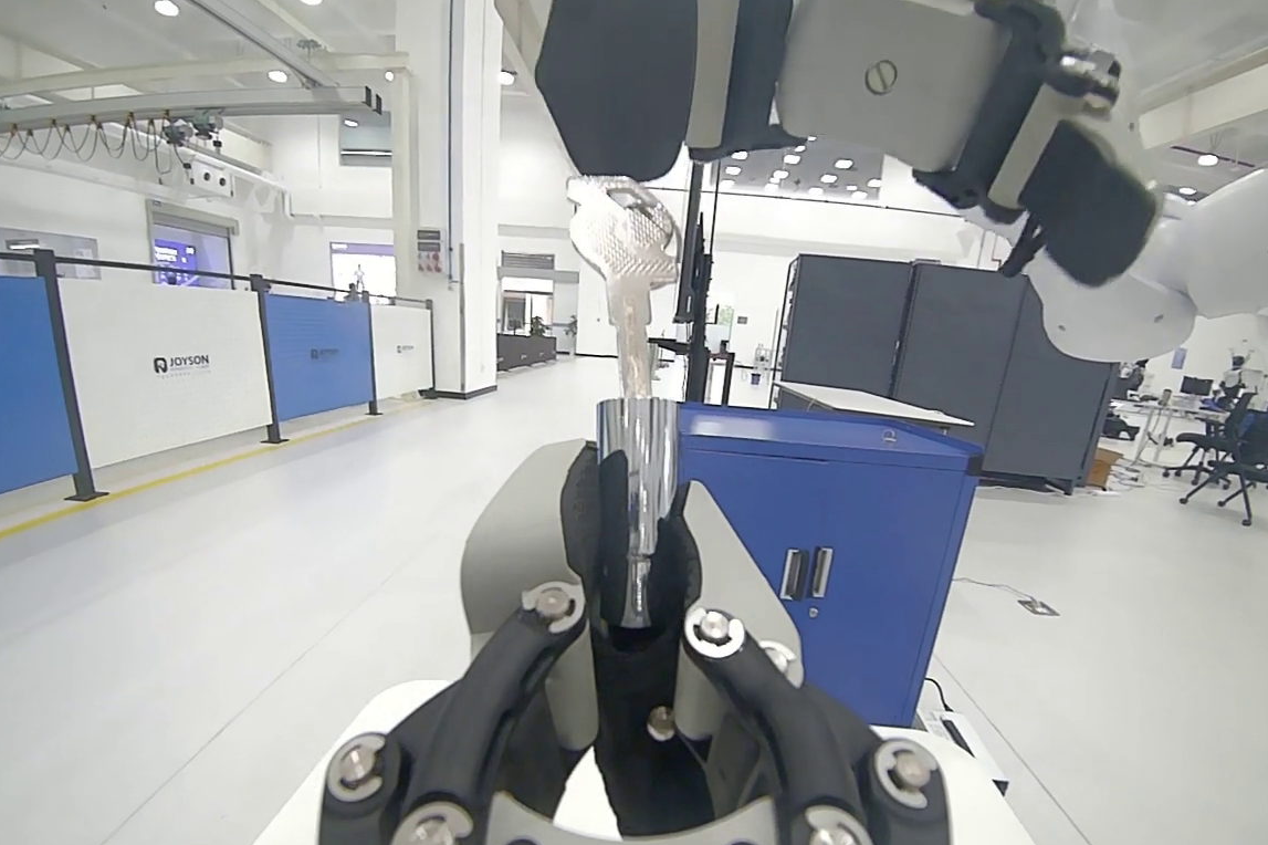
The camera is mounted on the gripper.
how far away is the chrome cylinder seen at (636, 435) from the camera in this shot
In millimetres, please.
116 millimetres

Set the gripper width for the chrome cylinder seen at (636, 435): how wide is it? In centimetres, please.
1.4 centimetres

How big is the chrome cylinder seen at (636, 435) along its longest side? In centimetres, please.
4.9 centimetres

